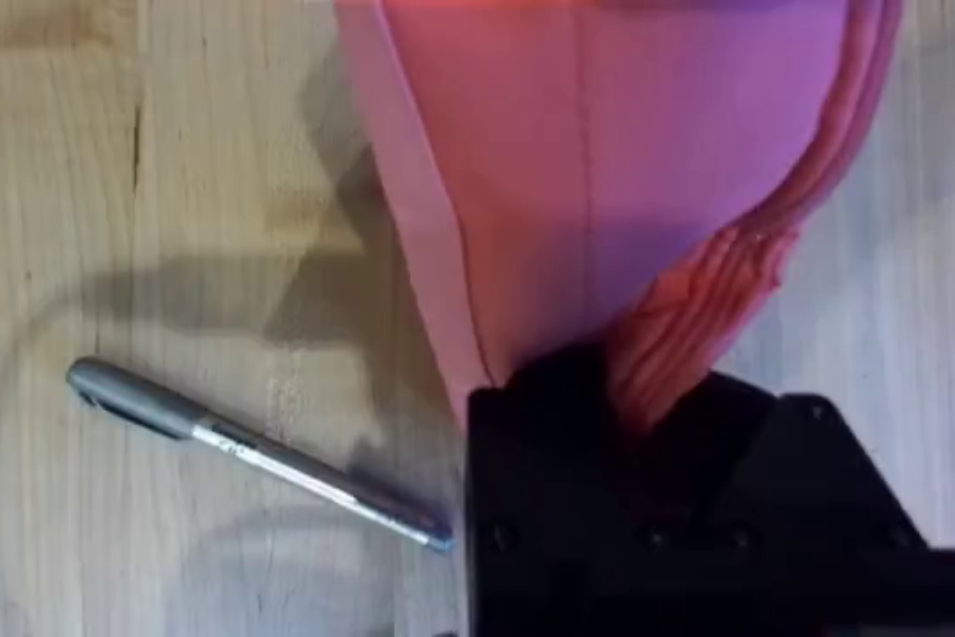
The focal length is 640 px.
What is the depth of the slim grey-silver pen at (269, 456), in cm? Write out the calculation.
Real span ≈ 14.5 cm
Endpoints: (67, 369), (453, 537)
Span in pixels = √((453 - 67)² + (537 - 369)²) = 421 px
Distance = focal length · real span / span in pixels = 640 · 14.5 / 421 = 22.0 cm
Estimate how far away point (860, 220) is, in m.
0.275
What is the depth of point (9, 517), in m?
0.216
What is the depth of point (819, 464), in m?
0.119
